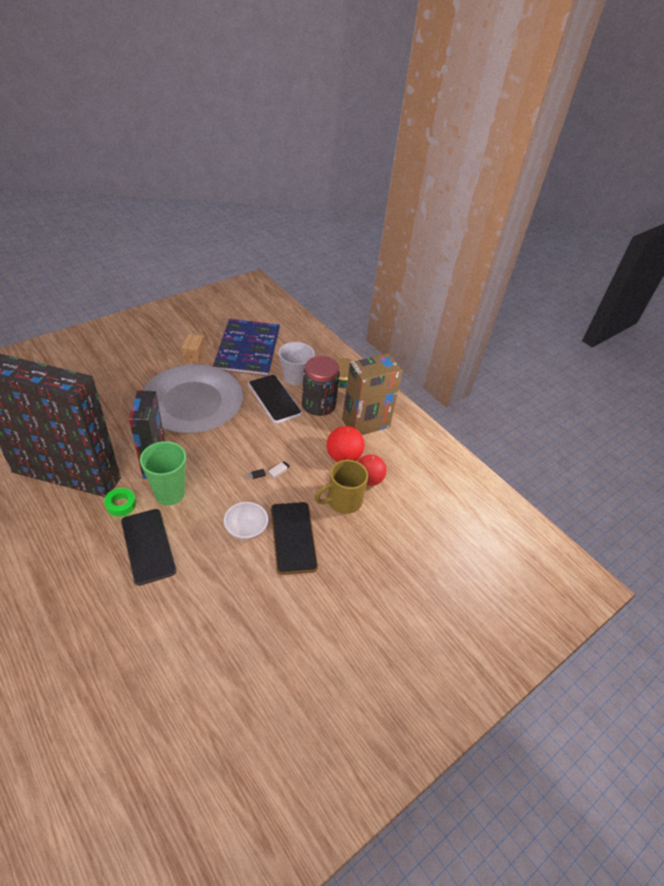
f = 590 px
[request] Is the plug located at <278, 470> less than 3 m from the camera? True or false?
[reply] true
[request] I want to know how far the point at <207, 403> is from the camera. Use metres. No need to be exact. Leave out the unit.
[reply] 1.4
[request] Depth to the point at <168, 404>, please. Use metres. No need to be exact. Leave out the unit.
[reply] 1.4
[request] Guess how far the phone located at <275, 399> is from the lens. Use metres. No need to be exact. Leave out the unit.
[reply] 1.4
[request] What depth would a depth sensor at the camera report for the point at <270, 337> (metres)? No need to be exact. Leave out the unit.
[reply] 1.6
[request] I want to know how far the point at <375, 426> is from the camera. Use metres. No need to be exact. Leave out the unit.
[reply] 1.3
